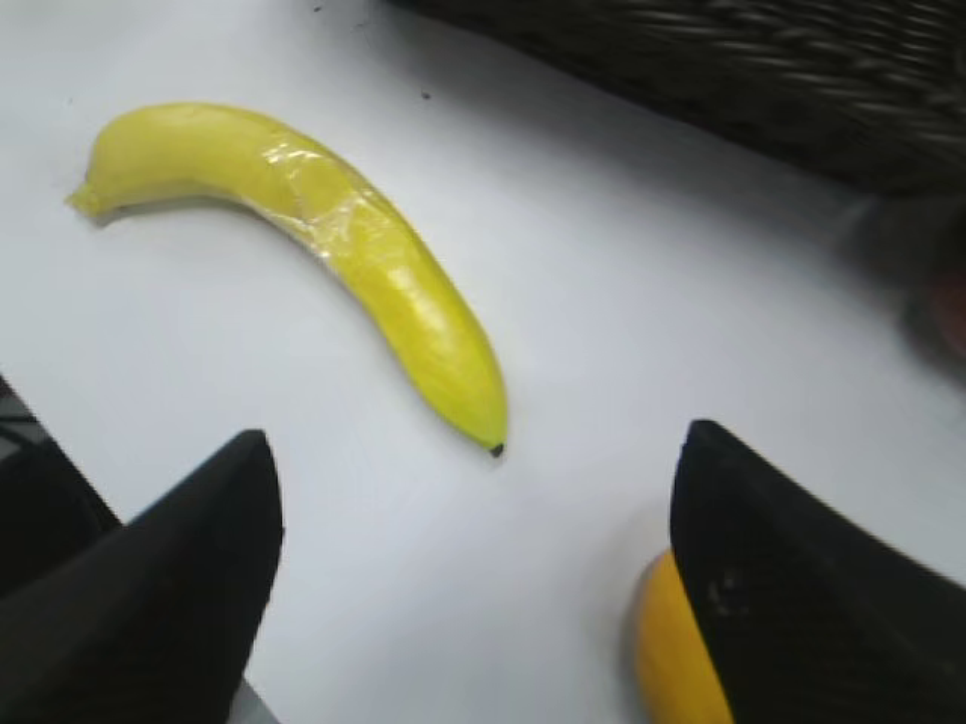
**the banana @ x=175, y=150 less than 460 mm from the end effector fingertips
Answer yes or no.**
yes

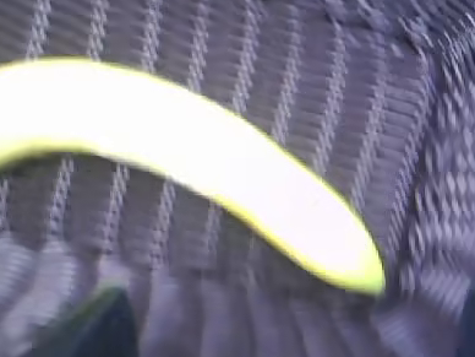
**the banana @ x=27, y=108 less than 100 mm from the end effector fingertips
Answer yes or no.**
no

